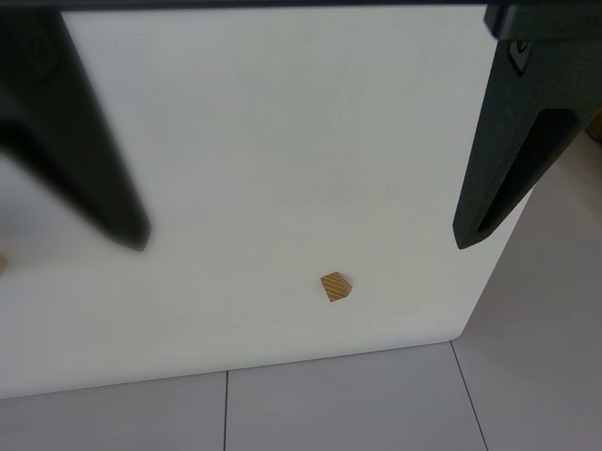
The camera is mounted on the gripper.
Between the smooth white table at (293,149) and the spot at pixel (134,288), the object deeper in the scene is the spot at pixel (134,288).
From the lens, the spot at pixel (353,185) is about 0.402 m away.
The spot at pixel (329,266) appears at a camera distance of 0.501 m.
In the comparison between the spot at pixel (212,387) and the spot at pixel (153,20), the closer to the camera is the spot at pixel (153,20).
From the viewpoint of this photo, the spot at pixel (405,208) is 0.432 m away.
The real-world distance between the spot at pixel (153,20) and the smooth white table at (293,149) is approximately 0.145 m.
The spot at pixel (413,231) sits 0.461 m from the camera.
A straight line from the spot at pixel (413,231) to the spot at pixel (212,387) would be 0.449 m long.
